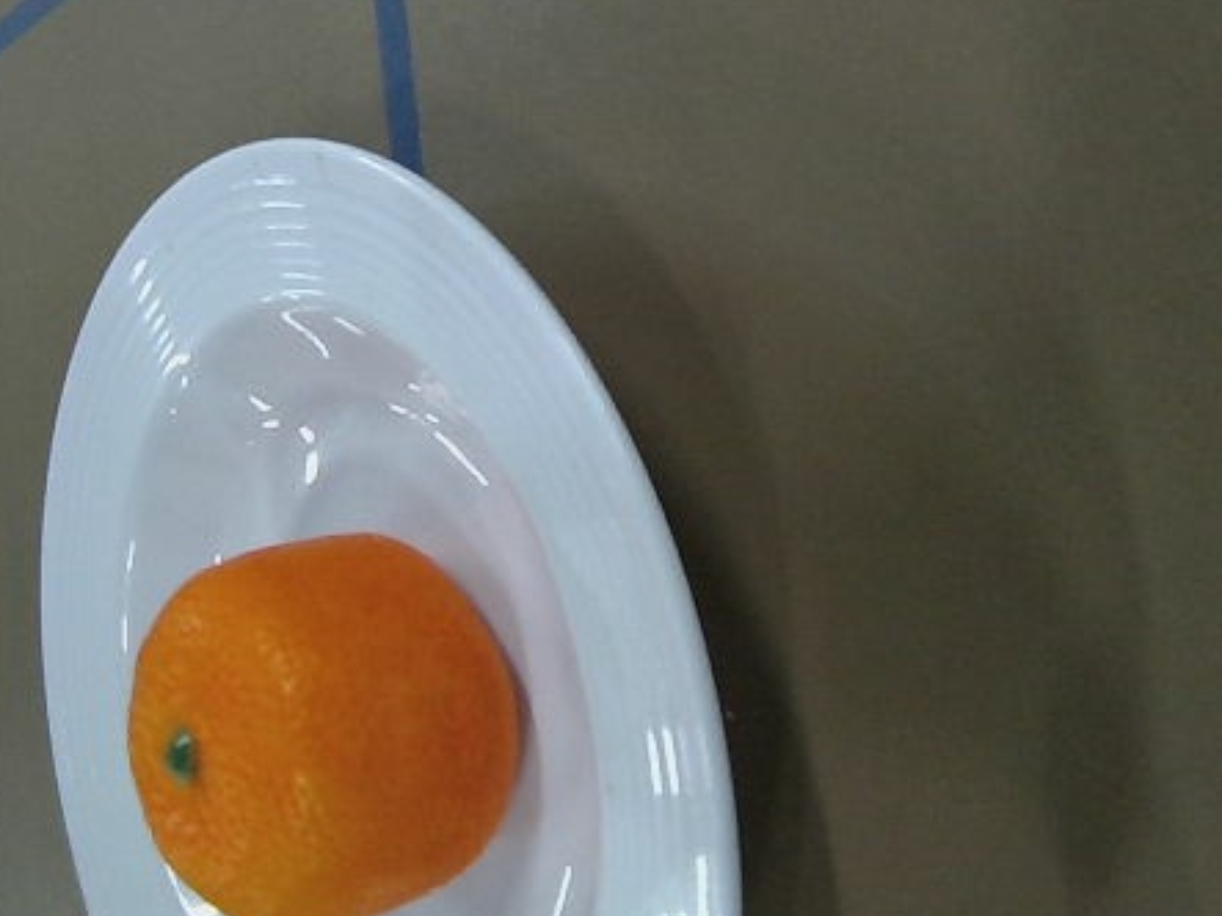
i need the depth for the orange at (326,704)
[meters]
0.21
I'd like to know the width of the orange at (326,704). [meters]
0.07
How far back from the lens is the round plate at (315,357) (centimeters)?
26
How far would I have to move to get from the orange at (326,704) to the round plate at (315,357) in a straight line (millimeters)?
79
